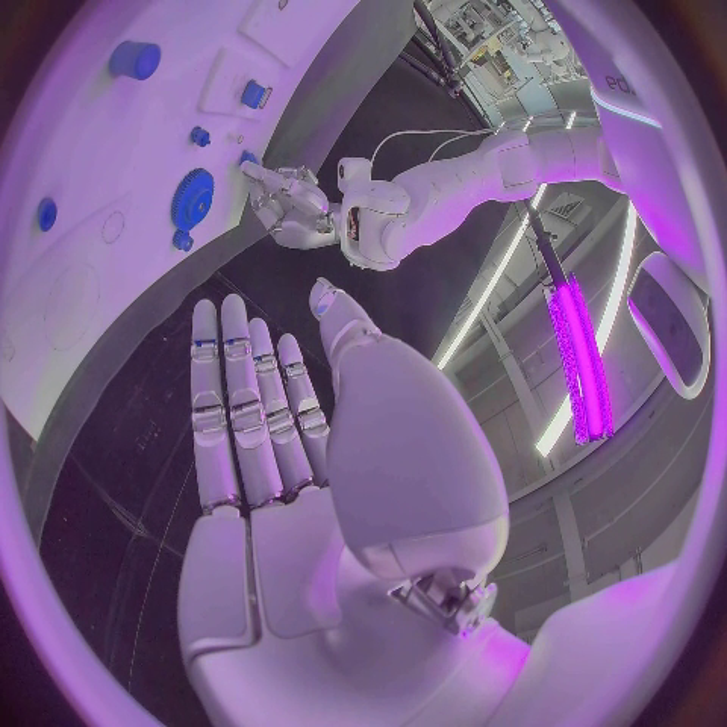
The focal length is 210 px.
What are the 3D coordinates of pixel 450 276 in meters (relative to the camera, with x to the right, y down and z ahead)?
(0.628, -0.461, 1.238)

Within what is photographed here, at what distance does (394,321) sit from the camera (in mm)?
1254

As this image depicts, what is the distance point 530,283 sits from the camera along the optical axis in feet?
7.524

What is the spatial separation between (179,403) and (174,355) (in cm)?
15.2

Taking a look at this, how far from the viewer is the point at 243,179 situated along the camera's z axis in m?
0.245

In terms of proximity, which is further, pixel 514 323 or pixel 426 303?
pixel 514 323

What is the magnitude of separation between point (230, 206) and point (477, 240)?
1483mm

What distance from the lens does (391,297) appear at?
1.200 meters

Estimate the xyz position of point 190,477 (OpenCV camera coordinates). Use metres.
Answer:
(-0.582, 0.323, 0.529)

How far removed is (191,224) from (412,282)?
3.906 feet

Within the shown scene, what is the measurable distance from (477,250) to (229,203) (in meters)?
1.491

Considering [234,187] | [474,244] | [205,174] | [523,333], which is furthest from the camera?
[523,333]

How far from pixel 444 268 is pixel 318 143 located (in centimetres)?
104.1

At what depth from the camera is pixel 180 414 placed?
1.886 feet

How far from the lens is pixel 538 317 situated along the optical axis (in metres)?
2.180

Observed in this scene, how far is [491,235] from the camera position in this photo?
1.185 meters

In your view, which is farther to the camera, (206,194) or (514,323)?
(514,323)

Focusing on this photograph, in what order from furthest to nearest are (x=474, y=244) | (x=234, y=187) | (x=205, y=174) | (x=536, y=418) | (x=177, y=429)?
1. (x=536, y=418)
2. (x=474, y=244)
3. (x=177, y=429)
4. (x=234, y=187)
5. (x=205, y=174)

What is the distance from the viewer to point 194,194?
0.486ft

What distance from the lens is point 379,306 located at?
1.199 m

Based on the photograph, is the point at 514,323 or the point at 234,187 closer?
the point at 234,187

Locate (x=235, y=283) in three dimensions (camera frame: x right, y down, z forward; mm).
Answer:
(-463, -241, 681)

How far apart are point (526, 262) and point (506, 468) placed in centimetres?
236.4
